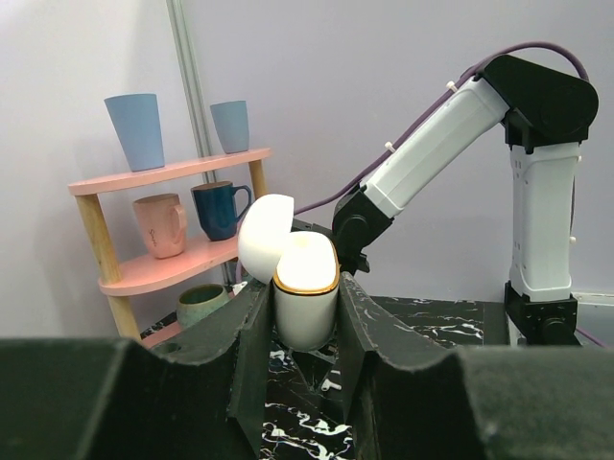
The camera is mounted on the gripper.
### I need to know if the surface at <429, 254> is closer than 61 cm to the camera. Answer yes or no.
no

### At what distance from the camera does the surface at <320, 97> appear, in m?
Estimated at 0.852 m.

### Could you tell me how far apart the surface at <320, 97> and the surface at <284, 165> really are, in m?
Around 0.186 m, point to point.

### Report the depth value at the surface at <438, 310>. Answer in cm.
76.8 cm from the camera.

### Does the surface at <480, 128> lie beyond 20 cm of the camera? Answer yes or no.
yes

